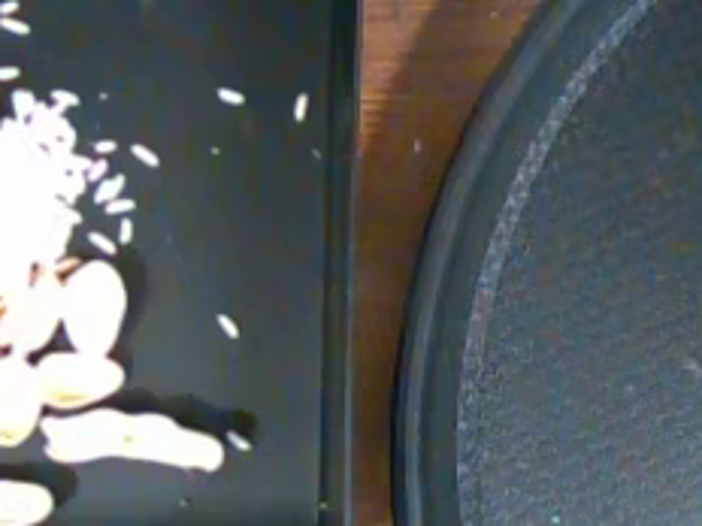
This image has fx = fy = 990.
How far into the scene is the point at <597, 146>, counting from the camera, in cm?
The camera is 25.1 centimetres from the point at <597, 146>.
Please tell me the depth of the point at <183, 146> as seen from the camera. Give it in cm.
It's 25.8 centimetres away.
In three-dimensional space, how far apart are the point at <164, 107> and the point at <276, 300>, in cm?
That's roughly 5.4 centimetres.
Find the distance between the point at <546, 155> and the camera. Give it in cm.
That's 25.1 centimetres.
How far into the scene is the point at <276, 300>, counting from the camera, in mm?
It's about 253 millimetres away.
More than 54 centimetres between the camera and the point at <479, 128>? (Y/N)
N
